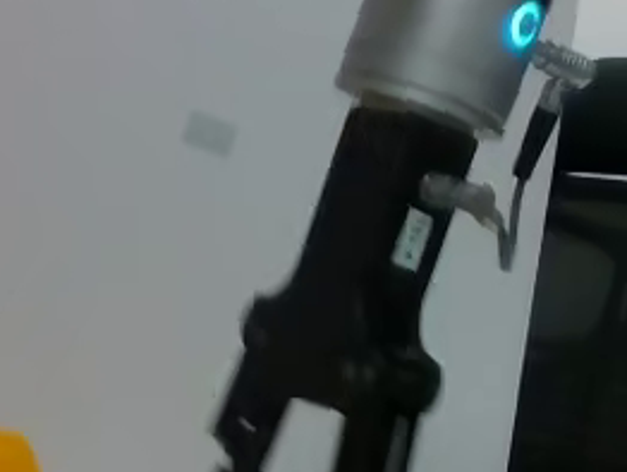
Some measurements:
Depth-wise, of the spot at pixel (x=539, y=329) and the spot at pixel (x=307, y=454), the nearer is the spot at pixel (x=307, y=454).
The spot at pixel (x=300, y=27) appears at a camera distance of 0.85 meters.
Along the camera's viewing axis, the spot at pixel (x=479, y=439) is 0.86 meters out.
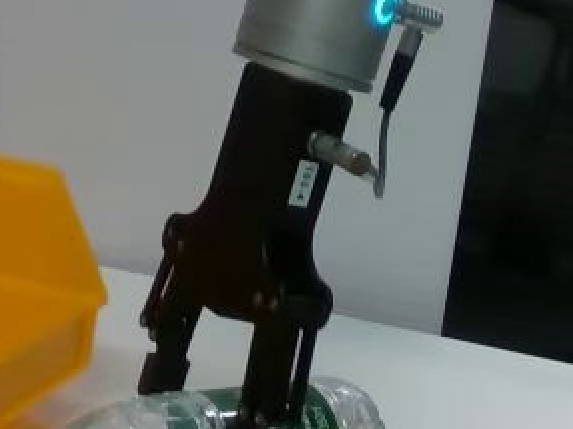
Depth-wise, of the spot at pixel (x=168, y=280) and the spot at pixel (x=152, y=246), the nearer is the spot at pixel (x=168, y=280).
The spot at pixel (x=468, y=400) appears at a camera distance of 0.71 meters.
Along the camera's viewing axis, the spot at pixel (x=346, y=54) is 0.44 meters out.
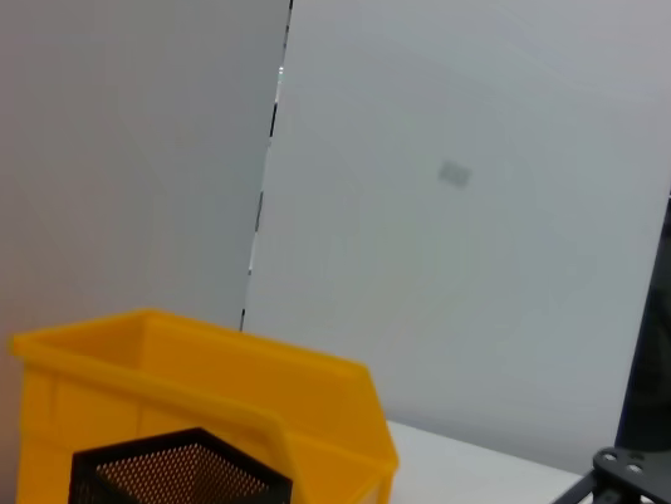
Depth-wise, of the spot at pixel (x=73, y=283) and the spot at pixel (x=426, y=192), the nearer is the spot at pixel (x=73, y=283).
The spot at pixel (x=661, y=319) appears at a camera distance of 2.03 meters.
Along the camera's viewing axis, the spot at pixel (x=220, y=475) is 0.38 meters out.
